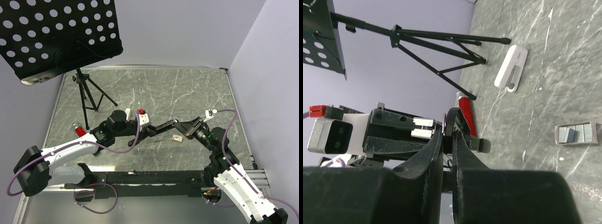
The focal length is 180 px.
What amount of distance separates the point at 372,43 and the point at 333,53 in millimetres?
302

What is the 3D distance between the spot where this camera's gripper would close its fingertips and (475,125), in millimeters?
463

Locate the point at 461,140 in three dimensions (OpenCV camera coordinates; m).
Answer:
(0.004, 0.019, 0.115)

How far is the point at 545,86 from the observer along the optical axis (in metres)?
0.357

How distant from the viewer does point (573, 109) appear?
0.958ft

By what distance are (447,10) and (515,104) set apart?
2.183 ft

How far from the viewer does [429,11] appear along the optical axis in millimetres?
848

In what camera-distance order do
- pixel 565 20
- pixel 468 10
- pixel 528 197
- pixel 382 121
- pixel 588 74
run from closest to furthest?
pixel 528 197 → pixel 382 121 → pixel 588 74 → pixel 565 20 → pixel 468 10

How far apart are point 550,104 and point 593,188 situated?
150 mm

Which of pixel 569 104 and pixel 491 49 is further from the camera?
pixel 491 49

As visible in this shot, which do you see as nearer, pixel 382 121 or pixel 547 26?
pixel 382 121

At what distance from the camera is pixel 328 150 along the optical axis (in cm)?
21.5

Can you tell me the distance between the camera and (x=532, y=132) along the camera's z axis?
0.366 meters

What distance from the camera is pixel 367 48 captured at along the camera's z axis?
766 millimetres

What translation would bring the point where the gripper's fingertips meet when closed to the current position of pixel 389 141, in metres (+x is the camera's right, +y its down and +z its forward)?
(-0.084, 0.024, 0.099)

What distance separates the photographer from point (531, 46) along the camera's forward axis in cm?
42.2

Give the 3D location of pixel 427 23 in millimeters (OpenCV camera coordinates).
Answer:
(-134, -408, 848)

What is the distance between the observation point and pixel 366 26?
1.605 ft

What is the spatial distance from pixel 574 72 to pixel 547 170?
17.2 centimetres

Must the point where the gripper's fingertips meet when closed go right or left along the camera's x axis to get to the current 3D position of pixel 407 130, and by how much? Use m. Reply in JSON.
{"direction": "left", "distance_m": 0.062}

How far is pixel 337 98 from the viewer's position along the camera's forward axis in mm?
744

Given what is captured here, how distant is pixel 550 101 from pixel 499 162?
0.196 metres

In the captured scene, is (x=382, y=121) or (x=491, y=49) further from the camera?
(x=491, y=49)

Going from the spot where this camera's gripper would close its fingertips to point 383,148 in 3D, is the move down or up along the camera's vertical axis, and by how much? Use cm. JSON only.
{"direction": "down", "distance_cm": 3.3}

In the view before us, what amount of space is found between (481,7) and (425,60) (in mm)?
329

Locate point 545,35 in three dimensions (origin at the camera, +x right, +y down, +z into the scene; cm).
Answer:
(19.0, -15.9, 38.3)

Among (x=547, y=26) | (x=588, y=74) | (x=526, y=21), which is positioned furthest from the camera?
(x=526, y=21)
